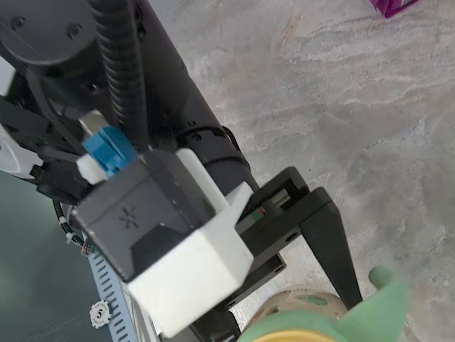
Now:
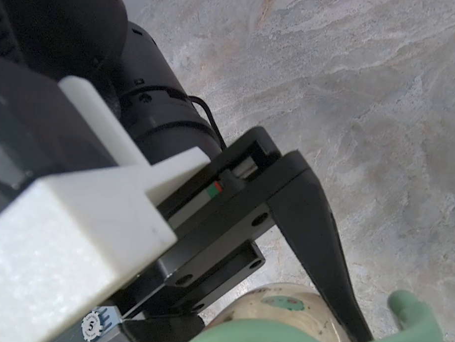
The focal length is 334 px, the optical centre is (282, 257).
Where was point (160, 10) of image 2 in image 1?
[183, 16]
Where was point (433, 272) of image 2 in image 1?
[422, 292]
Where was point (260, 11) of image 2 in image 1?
[282, 35]
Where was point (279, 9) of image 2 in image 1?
[300, 36]
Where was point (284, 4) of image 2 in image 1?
[305, 33]
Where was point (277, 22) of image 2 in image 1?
[297, 48]
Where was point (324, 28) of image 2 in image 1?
[341, 61]
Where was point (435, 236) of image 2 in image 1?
[427, 261]
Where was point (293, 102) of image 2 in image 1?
[308, 125]
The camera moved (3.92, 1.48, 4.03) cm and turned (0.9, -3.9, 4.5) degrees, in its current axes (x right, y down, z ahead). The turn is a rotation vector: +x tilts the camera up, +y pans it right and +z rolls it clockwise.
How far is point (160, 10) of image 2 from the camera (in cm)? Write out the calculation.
Same point in image 1: (183, 16)
Lens distortion: small, but non-square pixels can throw off triangulation
Depth ≈ 53.8 cm
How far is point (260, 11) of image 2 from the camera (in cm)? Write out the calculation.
Same point in image 1: (282, 35)
Lens distortion: small, but non-square pixels can throw off triangulation
Depth ≈ 45.4 cm
